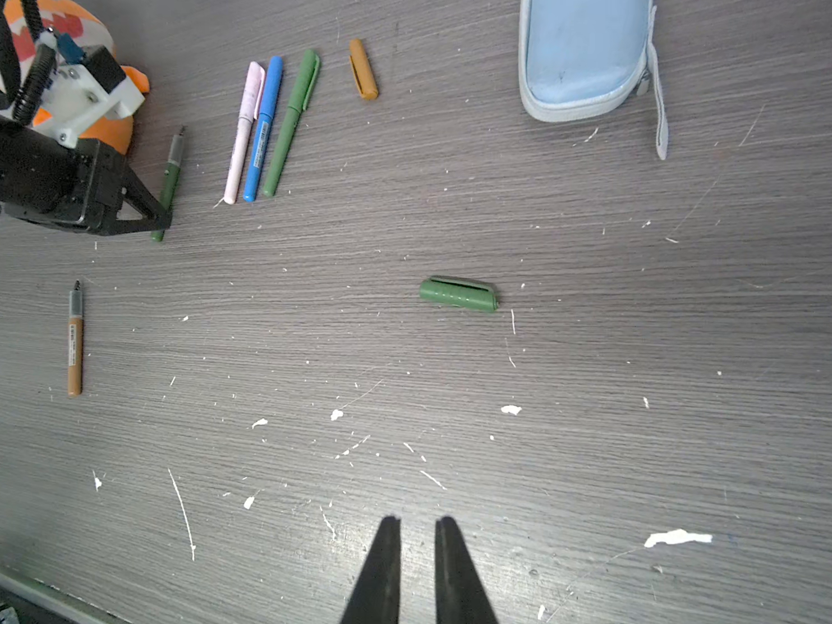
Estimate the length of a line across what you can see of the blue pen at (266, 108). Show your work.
True span ≈ 14.1 cm
Edge pixels: (249, 201), (277, 55)
Span in pixels = √((277 − 249)² + (201 − 55)²) = 149 px
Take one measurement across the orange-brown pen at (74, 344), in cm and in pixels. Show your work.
True span ≈ 12.2 cm
Edge pixels: (74, 395), (76, 281)
Span in pixels = √((76 − 74)² + (395 − 281)²) = 114 px
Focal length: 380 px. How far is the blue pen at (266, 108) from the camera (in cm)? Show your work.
Depth = focal length × true span ÷ span in pixels = 380 × 14.1 ÷ 149 = 36.0 cm
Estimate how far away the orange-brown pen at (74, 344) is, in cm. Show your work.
Depth = focal length × true span ÷ span in pixels = 380 × 12.2 ÷ 114 = 40.7 cm
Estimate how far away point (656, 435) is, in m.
0.227
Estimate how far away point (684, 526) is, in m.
0.216
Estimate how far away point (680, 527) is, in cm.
21.6
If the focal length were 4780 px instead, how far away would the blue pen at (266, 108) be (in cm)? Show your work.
Depth = focal length × true span ÷ span in pixels = 4780 × 14.1 ÷ 149 = 452.3 cm
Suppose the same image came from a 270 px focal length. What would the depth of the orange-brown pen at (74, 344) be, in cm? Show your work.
Depth = focal length × true span ÷ span in pixels = 270 × 12.2 ÷ 114 = 28.9 cm
